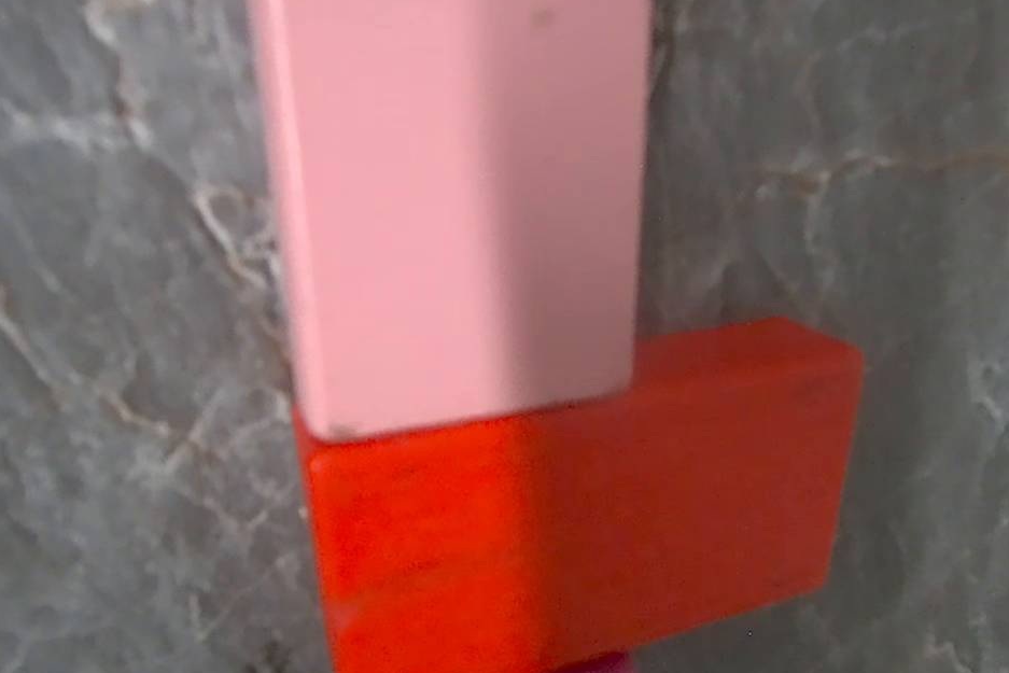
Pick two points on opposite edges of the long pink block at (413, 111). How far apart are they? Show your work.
Actual size ~ 2.9 cm
Endpoints: (267, 111), (644, 111)
Size in pixels = 644 - 267 = 377 px
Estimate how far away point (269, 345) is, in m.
0.068
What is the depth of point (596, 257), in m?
0.061
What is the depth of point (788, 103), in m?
0.081
